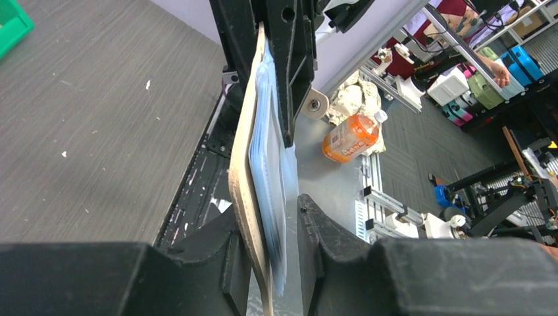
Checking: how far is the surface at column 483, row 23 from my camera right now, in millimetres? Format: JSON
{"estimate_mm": 803}
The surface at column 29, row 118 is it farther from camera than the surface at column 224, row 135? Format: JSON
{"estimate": false}
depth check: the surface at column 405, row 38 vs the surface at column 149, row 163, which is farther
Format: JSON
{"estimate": "surface at column 405, row 38"}
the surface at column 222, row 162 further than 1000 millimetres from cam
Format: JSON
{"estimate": false}
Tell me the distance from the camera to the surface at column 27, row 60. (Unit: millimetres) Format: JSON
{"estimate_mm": 508}
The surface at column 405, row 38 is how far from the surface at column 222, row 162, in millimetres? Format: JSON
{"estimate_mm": 696}
